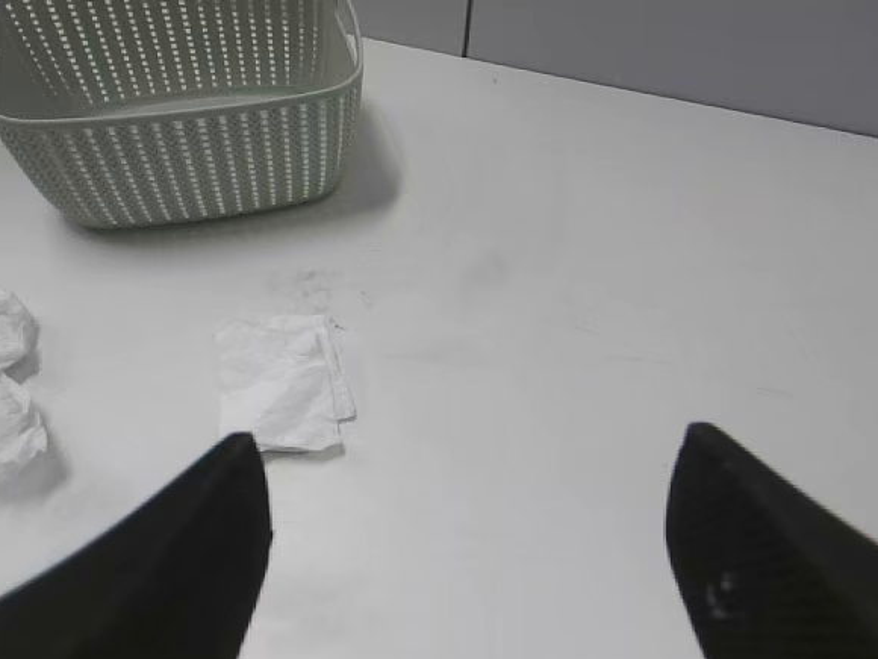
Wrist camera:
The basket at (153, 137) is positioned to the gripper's left.
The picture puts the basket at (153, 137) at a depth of 39.7 centimetres.
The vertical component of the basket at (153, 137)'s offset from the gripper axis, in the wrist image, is 0.5 centimetres up.
